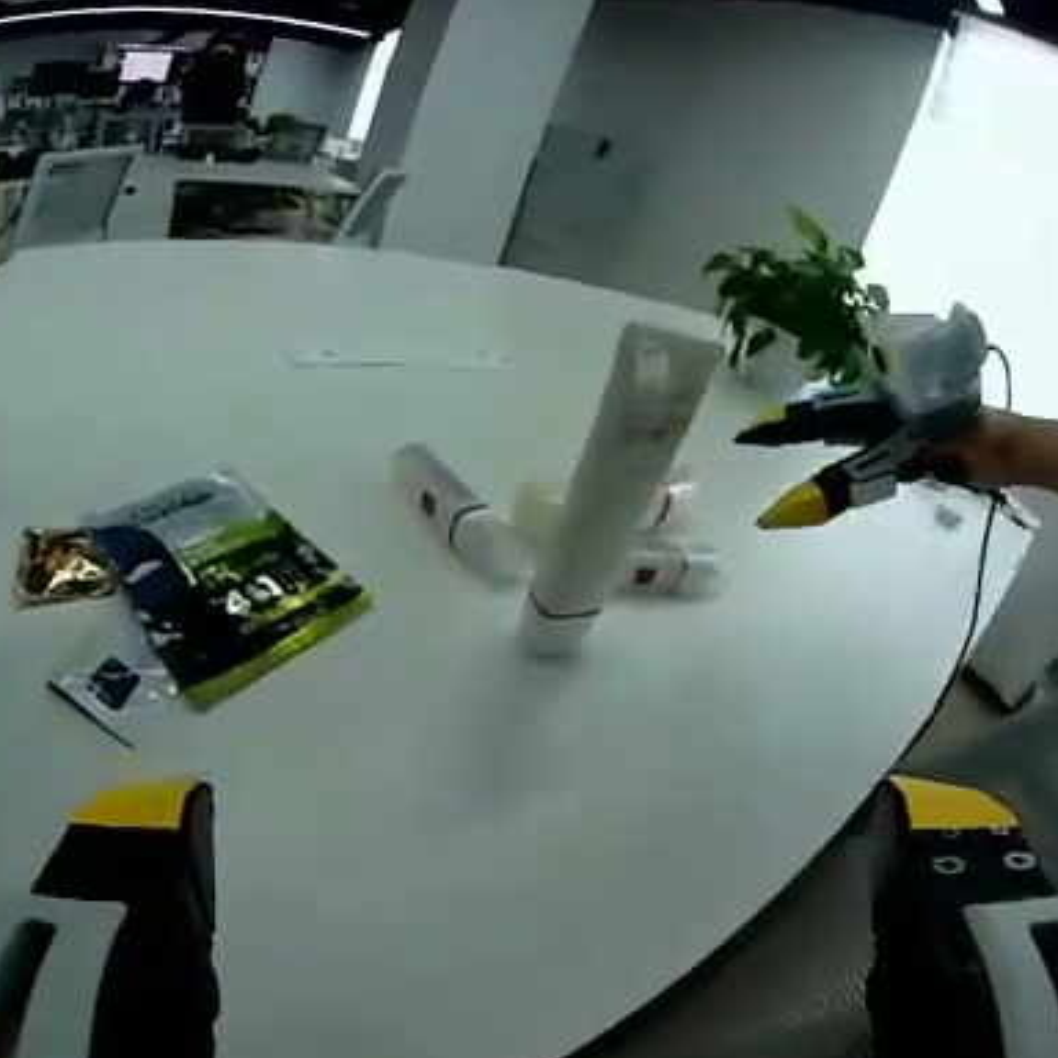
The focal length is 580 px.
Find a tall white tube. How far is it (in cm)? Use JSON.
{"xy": [662, 373], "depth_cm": 23.7}
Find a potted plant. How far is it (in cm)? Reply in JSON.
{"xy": [797, 312], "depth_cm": 93.2}
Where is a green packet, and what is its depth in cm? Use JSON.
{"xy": [227, 588], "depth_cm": 27.9}
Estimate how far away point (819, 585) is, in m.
0.497
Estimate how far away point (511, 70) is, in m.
2.326
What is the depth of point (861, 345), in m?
0.905
